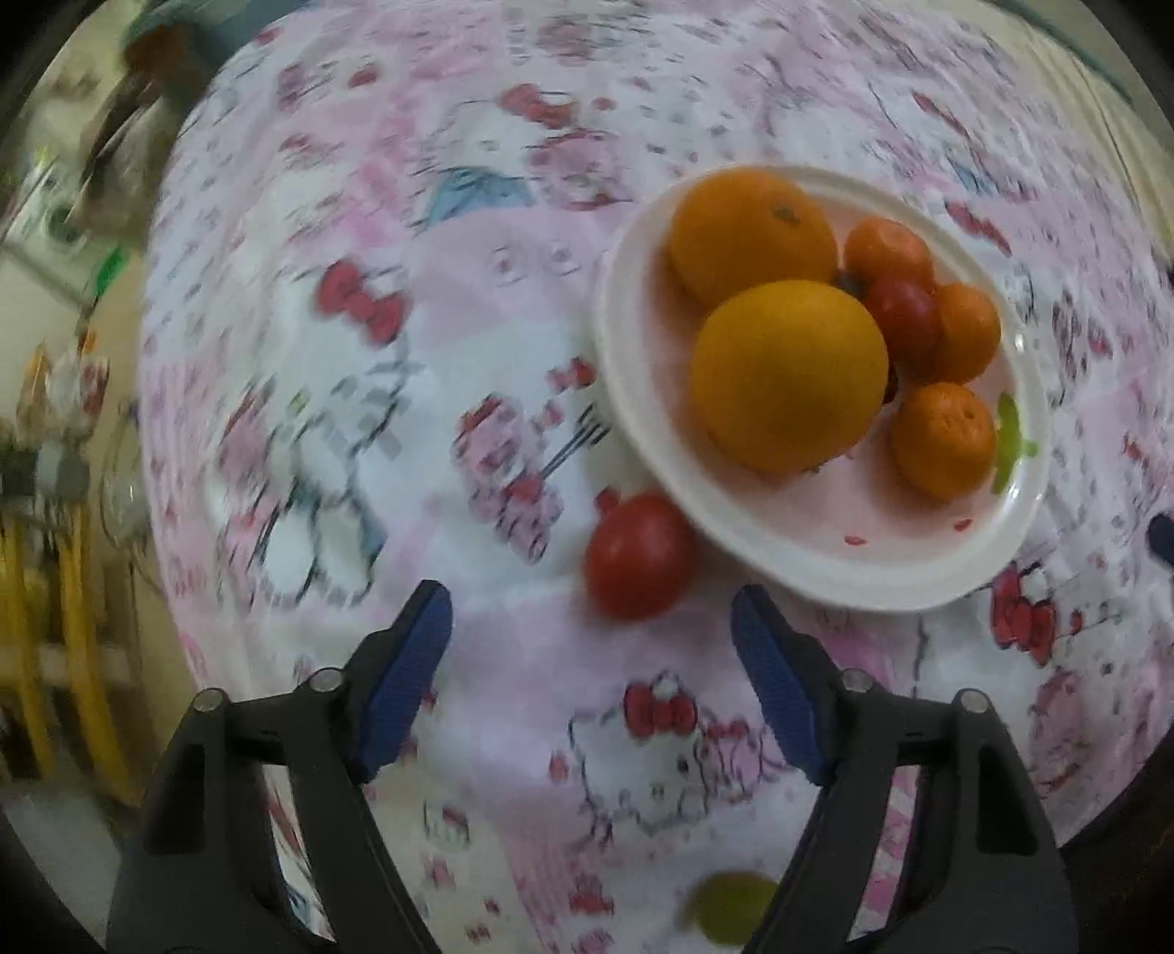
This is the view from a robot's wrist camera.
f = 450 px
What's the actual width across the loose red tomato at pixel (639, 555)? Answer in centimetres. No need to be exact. 3 centimetres
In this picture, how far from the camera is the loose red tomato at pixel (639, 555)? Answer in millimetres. 121 millimetres
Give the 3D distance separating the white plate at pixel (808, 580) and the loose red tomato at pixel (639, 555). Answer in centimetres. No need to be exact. 5 centimetres
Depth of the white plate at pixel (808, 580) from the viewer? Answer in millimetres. 111 millimetres
